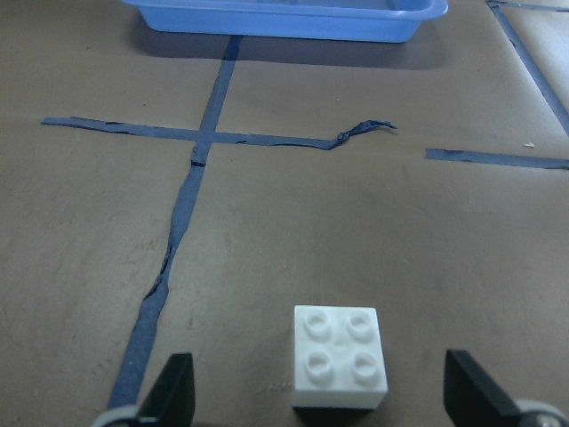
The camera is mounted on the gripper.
How much jaw opening does the block at x=339, y=355 require?
Answer: ~0.031 metres
